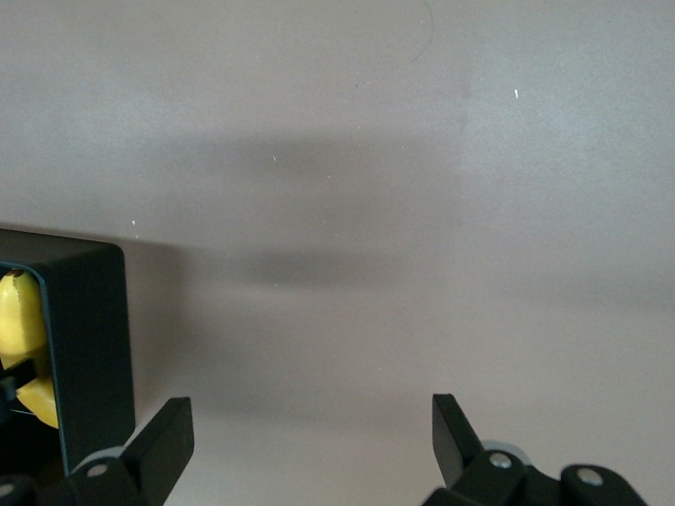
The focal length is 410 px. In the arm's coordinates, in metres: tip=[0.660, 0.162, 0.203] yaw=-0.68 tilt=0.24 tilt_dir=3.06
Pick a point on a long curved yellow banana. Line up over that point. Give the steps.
Long curved yellow banana: at (22, 320)
Spot straight below the gripper: (370, 266)
Gap right in the image ≈ -0.332 m
Gap up in the image ≈ -0.056 m
Image right, in the arm's axes = (cos(yaw), sin(yaw)) = (cos(-0.68), sin(-0.68)) = (0.778, -0.629)
Image up, in the arm's axes = (-sin(yaw), cos(yaw)) = (0.629, 0.778)
Move = gap right × image right + gap up × image up = -0.332 × (0.778, -0.629) + (-0.056) × (0.629, 0.778) = (-0.294, 0.165) m
Goal = tip + move = (0.660, 0.162) + (-0.294, 0.165) = (0.366, 0.327) m
Length of the move = √((-0.294)² + 0.165²) = 0.337 m
Already lined up (within 0.02 m)? 0.337 ≥ 0.02, so no
